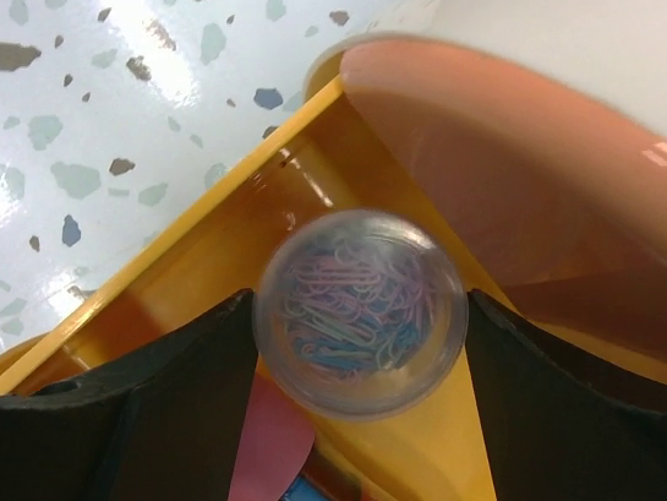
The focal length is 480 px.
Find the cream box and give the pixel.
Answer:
(599, 39)

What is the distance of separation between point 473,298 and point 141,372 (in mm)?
87

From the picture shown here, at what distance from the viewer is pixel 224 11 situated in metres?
0.264

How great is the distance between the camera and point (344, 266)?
0.437 ft

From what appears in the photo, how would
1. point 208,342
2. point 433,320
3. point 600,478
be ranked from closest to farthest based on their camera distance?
point 600,478 → point 208,342 → point 433,320

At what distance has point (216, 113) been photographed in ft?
0.879

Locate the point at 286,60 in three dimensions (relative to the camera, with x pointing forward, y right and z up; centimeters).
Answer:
(27.2, -2.6, 10.7)

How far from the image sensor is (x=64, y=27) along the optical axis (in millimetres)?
252

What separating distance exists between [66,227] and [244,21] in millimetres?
146

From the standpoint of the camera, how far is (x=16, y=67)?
0.250 m

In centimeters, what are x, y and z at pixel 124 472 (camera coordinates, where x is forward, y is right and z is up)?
(6.8, -2.9, -3.1)

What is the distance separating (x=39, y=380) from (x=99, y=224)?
0.167 m

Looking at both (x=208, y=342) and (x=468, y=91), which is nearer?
(x=468, y=91)

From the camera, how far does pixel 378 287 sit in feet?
0.432

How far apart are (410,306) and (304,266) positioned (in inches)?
1.24

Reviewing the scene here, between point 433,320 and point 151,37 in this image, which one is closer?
point 433,320

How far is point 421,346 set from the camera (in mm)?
133

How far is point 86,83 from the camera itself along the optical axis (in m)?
0.256
